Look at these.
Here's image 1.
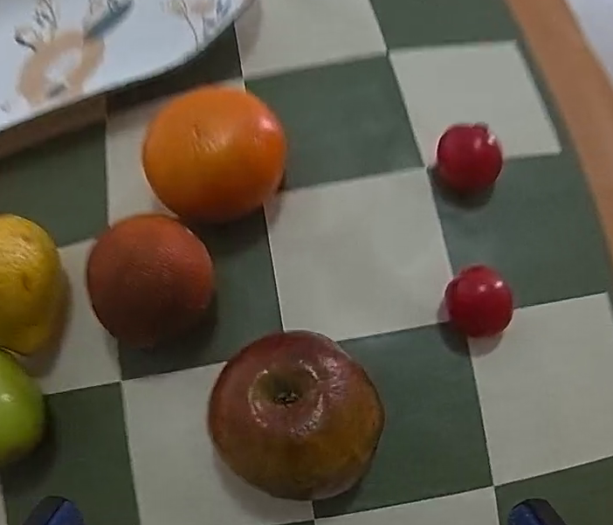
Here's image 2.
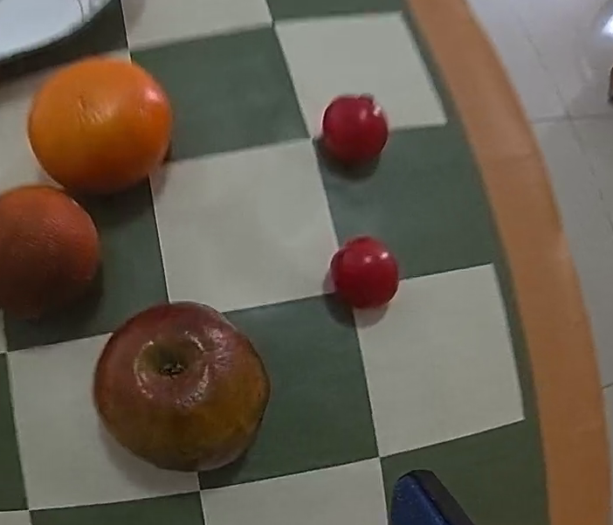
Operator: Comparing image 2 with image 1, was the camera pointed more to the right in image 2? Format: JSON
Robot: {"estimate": "yes"}
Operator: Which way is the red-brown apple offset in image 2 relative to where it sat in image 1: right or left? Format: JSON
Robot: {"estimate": "left"}
